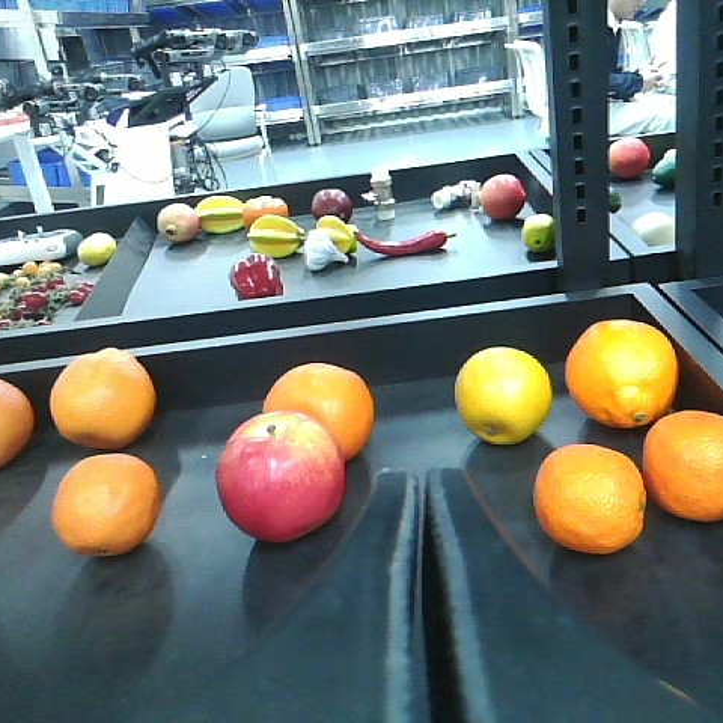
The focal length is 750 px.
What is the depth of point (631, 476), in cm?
49.0
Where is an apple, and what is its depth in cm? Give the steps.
Pixel: (279, 473)
Edges: (280, 411), (280, 541)
Apparent size = 541 - 411 = 130 px
Actual size: about 9.7 cm
Distance from the camera = focal length * actual size / apparent size = 750 * 9.7 / 130 = 56.0 cm
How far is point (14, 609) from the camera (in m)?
0.536
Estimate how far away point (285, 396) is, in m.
0.634
